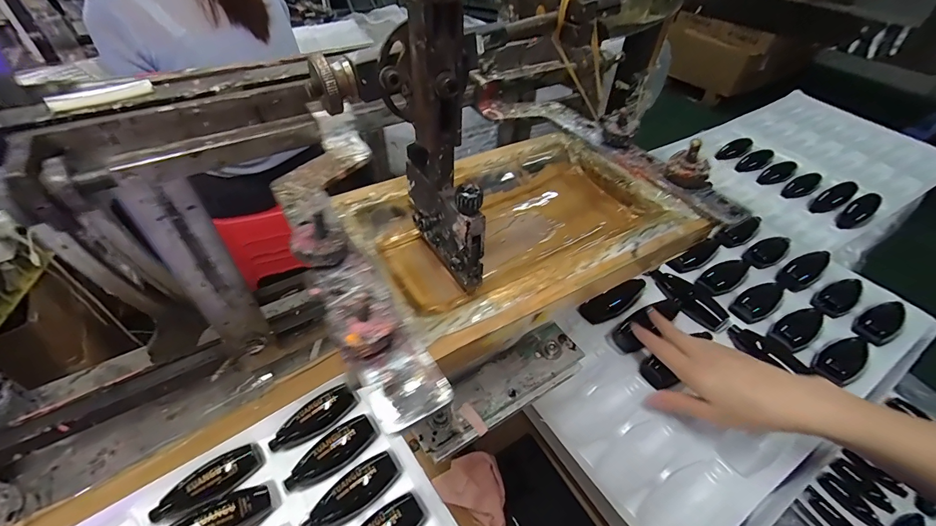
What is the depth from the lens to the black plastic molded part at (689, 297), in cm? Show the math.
Edges: (656, 270), (719, 330)
True size across the view ≈ 11.0 cm
Size in pixels = √((719 − 656)² + (330 − 270)²) = 87 px
Focal length ≈ 390 px
Distance = focal length × true size / size in pixels = 390 × 11.0 / 87 = 49.3 cm
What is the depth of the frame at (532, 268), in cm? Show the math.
Edges: (438, 364), (707, 218)
True size across the view ≈ 23.2 cm
Size in pixels = √((707 − 438)² + (364 − 218)²) = 306 px
Distance = focal length × true size / size in pixels = 390 × 23.2 / 306 = 29.6 cm
